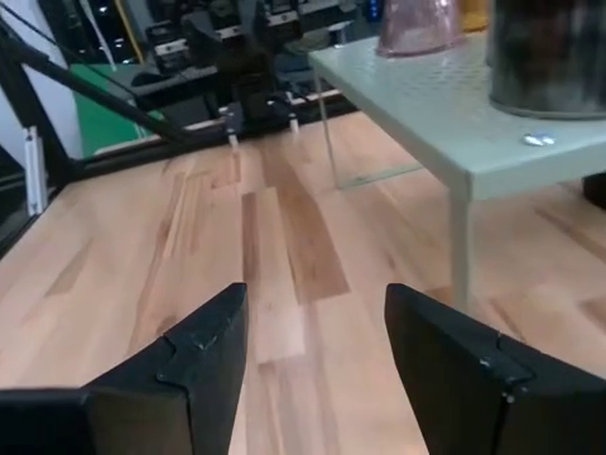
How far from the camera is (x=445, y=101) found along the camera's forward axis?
0.656 ft

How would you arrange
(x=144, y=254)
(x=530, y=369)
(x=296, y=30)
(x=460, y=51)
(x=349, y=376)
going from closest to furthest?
(x=530, y=369) → (x=349, y=376) → (x=460, y=51) → (x=144, y=254) → (x=296, y=30)

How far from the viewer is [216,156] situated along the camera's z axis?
67.6 cm

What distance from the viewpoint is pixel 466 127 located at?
16.9cm

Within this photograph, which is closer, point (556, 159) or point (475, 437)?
point (475, 437)

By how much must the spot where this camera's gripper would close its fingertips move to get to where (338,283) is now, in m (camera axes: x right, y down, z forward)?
(0.024, 0.027, 0.231)

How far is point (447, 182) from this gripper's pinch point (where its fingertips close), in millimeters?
75

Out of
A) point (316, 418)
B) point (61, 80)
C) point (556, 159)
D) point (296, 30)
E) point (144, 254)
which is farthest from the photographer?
point (61, 80)

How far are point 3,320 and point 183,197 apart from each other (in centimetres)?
25.1

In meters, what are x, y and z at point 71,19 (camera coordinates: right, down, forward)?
(-2.003, -1.796, 3.443)

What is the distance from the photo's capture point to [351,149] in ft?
1.90

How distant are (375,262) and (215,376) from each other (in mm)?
294

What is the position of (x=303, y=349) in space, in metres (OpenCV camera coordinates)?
(0.000, 0.085, 0.287)

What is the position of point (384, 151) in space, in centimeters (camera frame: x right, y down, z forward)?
(10.7, -10.1, 55.0)

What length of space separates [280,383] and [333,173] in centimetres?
28.1

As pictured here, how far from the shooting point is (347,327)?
296mm

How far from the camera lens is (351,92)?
0.27 m

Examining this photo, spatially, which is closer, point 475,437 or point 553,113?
point 475,437

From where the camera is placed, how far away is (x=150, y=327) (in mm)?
338

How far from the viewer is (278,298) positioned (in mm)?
338

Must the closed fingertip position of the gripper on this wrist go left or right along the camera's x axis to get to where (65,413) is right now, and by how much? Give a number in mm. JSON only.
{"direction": "left", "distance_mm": 26}

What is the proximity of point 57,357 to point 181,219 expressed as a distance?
0.709 feet

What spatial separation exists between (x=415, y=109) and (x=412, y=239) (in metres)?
0.19

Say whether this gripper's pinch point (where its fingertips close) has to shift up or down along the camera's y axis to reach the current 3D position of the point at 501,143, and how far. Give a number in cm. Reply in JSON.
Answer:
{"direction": "up", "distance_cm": 5.0}

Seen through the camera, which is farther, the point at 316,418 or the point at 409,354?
the point at 316,418

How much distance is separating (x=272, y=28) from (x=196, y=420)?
0.52 m

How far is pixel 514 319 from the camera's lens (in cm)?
27.4
